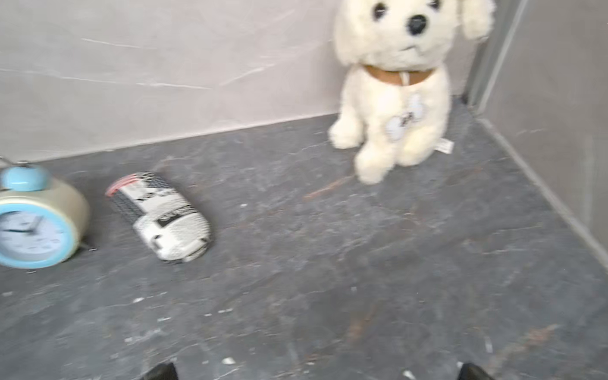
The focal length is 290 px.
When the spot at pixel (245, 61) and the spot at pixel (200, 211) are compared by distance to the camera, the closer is the spot at pixel (200, 211).
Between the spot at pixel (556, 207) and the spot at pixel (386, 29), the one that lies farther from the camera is the spot at pixel (556, 207).
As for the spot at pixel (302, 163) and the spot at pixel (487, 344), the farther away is the spot at pixel (302, 163).
